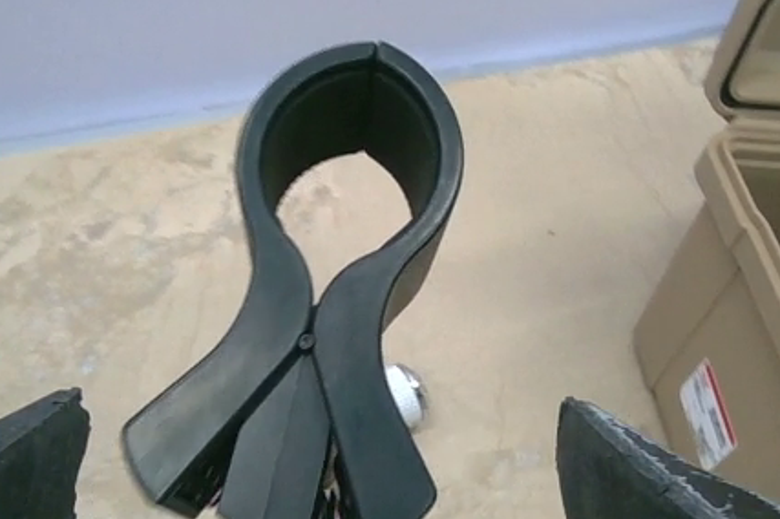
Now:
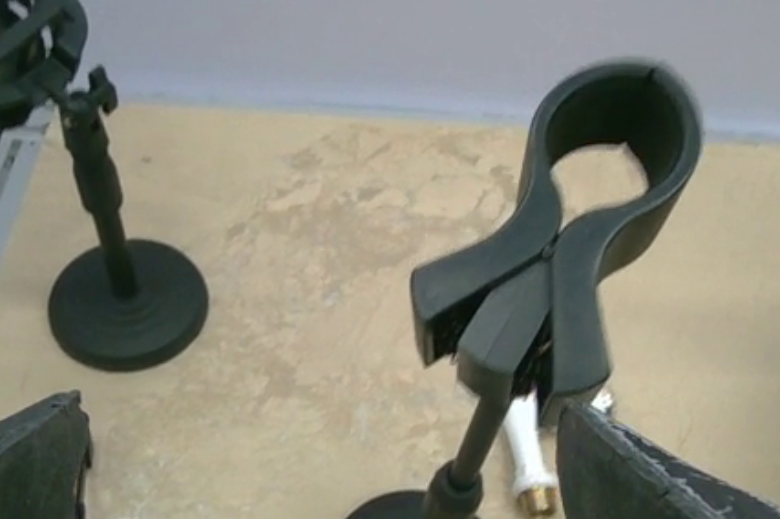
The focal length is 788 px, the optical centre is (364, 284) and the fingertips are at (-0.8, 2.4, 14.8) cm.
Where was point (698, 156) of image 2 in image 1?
[455, 163]
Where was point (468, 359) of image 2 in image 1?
out of view
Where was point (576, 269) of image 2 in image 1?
[350, 355]
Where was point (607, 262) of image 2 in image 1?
[386, 320]
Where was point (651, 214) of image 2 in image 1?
[423, 249]
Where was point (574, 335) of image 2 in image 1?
[373, 449]
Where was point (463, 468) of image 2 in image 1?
out of view
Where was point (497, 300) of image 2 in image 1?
[258, 431]
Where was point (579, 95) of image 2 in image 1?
[289, 109]
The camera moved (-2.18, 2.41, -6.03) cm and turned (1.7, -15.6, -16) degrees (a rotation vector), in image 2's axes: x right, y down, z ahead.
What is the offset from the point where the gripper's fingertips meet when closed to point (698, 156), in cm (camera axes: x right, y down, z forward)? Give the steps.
In image 1: (455, 163)
Lens distortion: small
Without the rotation = (455, 163) rotated by (-1.7, 15.6, 16) degrees = (712, 242)
Parallax in y = 242 - 156 = 86 px
Pixels from centre = 242 - 284 = -42 px
Depth = (focal length · move down - pixels from centre · move ahead) / parallax = (788 · 2.41 - (-42) · (-6.03)) / 86 = (1899.08 - 253.26) / 86 = 1645.82 / 86 = 19.1 cm
Right of the camera = (x - centre x) · depth / focal length = (698 - 364) · 19.1 / 788 = 8.1 cm
Down from the camera = (y - centre y) · depth / focal length = (156 - 284) · 19.1 / 788 = -3.1 cm
Offset = (right, down, depth) - fingertips = (8.1, -3.1, 19.1) - (-0.8, 2.4, 14.8) = (8.9, -5.5, 4.3) cm
Between the fingers? no
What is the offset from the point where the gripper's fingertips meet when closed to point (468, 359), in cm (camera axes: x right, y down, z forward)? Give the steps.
In image 1: out of view, so can't triangulate
Depth by eye ≈ 19.4 cm
Right of the camera = (x - centre x) · depth / focal length = (468 - 364) · 19.4 / 788 = 2.6 cm
Down from the camera = (y - centre y) · depth / focal length = (359 - 284) · 19.4 / 788 = 1.8 cm
Offset = (right, down, depth) - fingertips = (2.6, 1.8, 19.4) - (-0.8, 2.4, 14.8) = (3.4, -0.6, 4.6) cm
Between the fingers? no
